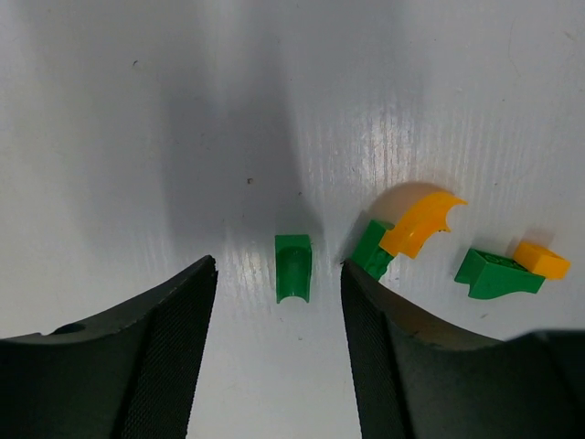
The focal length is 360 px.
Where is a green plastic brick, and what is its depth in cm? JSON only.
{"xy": [293, 267], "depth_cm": 16.1}
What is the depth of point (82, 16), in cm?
13.1
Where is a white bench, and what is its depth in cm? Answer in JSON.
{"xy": [137, 137], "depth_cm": 14.8}
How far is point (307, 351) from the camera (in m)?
0.192
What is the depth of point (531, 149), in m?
0.158
